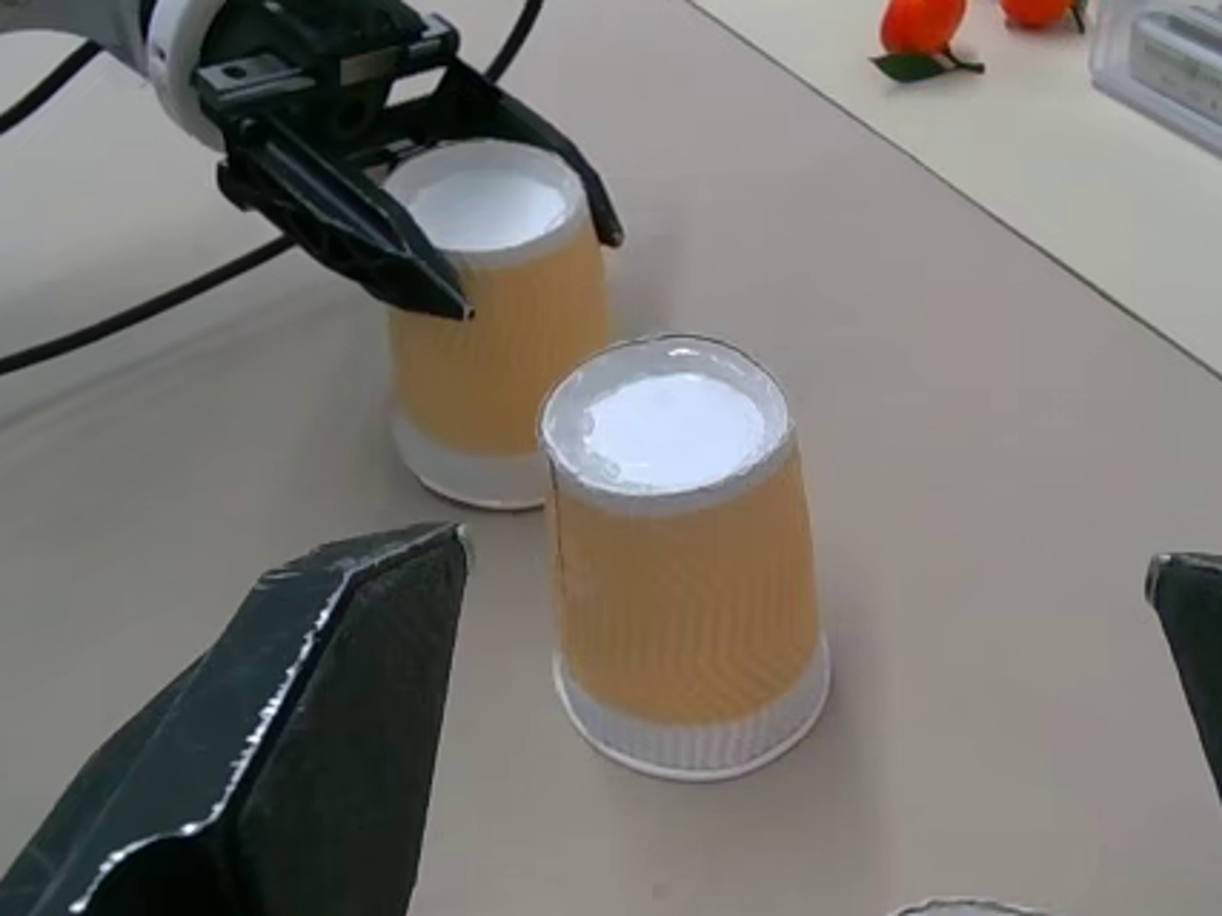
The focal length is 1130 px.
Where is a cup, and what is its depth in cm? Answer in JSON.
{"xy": [502, 207], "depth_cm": 30.1}
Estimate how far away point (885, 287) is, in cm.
42.4
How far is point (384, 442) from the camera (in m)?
0.358
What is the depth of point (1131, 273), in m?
0.429
